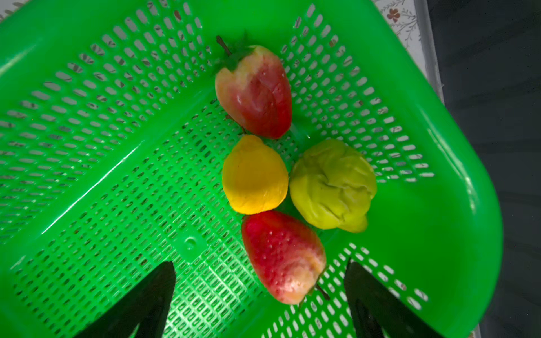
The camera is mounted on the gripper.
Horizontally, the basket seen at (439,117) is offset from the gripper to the right.
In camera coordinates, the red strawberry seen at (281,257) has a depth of 14.8 centimeters.
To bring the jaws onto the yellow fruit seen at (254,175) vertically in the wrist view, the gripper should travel 1.9 centimeters up.
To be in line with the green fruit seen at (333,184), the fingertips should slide 5.4 centimeters right.
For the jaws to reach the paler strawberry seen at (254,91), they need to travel 0.3 centimeters left, 6.9 centimeters up and 9.0 centimeters forward.
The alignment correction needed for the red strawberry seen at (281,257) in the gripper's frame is 1.8 centimeters right and 4.0 centimeters down.
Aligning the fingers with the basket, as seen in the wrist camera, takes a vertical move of 6.1 centimeters up.
